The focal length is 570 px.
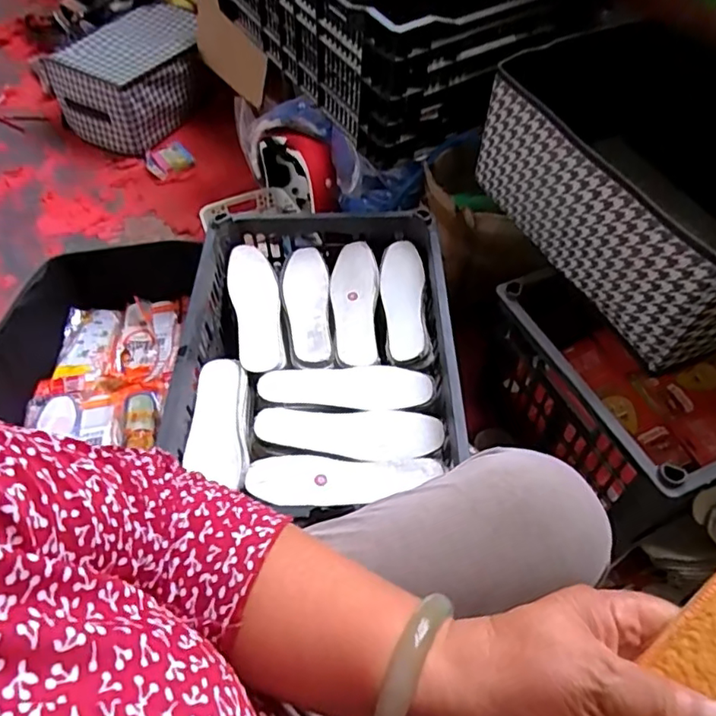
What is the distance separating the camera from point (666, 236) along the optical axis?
0.594m

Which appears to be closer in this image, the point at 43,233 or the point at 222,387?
the point at 222,387

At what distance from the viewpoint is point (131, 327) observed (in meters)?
1.040

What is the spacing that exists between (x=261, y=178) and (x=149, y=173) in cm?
33.9

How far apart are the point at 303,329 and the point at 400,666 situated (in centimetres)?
59.0

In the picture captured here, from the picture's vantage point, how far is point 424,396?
2.386 feet

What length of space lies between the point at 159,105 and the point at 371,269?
97.6 centimetres

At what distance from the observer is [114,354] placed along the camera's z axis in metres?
1.000

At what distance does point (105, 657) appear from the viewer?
0.651 feet

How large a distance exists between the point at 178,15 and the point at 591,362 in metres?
1.447

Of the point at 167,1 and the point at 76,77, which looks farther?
the point at 167,1

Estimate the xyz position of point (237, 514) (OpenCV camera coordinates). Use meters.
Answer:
(-0.068, 0.088, 0.321)

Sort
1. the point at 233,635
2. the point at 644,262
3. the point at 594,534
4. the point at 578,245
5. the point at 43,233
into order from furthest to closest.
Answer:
1. the point at 43,233
2. the point at 578,245
3. the point at 644,262
4. the point at 594,534
5. the point at 233,635

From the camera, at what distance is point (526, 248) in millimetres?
878

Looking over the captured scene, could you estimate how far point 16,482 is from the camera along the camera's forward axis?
0.223m

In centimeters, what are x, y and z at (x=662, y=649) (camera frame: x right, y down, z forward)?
(13.4, 12.8, 25.0)

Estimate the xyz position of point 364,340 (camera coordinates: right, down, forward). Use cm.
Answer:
(0.9, -2.5, 80.2)

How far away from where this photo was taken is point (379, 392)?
737 mm

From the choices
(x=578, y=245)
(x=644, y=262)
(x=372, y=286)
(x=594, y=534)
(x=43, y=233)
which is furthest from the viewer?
(x=43, y=233)

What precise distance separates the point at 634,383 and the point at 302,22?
77.6 centimetres

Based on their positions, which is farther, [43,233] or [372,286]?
[43,233]

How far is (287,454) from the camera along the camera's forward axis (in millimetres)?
667

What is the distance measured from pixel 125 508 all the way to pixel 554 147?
63.2 cm
